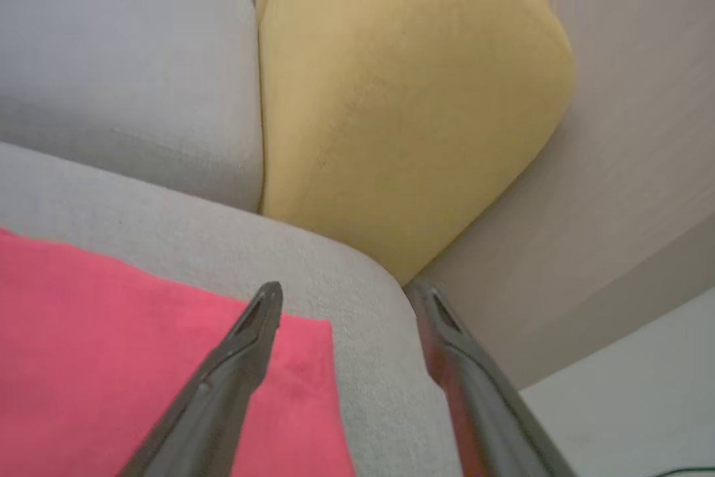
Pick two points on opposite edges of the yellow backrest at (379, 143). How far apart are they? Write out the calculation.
True size: about 41.3 cm
Endpoints: (263, 143), (545, 143)
Size in pixels = 545 - 263 = 282 px
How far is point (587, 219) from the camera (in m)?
0.42
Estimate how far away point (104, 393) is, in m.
0.12
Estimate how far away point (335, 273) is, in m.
0.36
